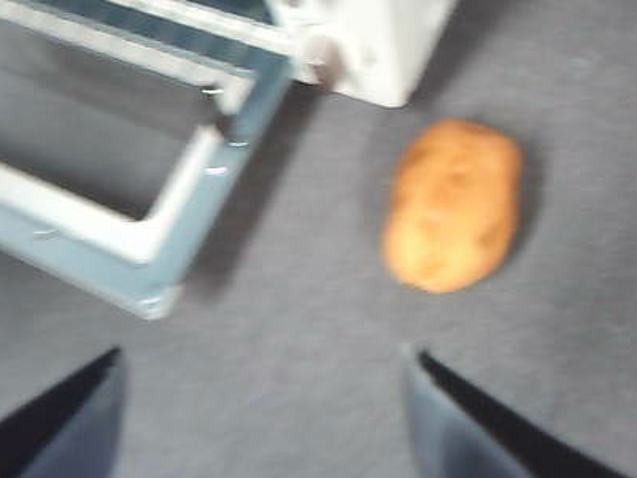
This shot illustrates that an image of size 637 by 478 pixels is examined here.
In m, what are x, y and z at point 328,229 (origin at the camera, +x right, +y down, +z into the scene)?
(0.005, -0.005, 0.405)

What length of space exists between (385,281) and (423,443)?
0.890ft

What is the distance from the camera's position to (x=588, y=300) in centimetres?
37.1

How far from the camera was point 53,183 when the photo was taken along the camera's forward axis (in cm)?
44.3

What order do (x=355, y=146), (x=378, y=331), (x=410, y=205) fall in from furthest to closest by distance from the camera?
(x=355, y=146) → (x=378, y=331) → (x=410, y=205)

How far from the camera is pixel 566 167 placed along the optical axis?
15.43 inches

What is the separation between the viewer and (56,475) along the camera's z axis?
9.2 centimetres

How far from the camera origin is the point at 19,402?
1.331ft

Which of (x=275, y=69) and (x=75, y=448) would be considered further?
(x=275, y=69)

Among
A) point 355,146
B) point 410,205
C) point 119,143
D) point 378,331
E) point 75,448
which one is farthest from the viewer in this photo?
point 119,143

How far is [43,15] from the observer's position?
1.418 feet

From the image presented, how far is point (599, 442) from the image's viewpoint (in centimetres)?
35.3

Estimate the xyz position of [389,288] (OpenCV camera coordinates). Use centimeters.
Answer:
(3.8, 2.7, 39.0)

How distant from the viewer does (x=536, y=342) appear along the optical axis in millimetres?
370

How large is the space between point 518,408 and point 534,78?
181 mm

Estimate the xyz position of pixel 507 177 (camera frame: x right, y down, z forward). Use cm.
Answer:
(9.0, -3.0, 34.7)

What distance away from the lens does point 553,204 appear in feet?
1.27

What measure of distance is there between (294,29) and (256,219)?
4.74 inches

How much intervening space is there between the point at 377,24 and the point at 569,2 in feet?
0.53

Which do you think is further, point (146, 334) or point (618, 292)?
point (146, 334)

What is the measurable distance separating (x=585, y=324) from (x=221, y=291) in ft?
0.63

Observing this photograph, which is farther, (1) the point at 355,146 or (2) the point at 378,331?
(1) the point at 355,146

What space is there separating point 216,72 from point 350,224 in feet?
0.38
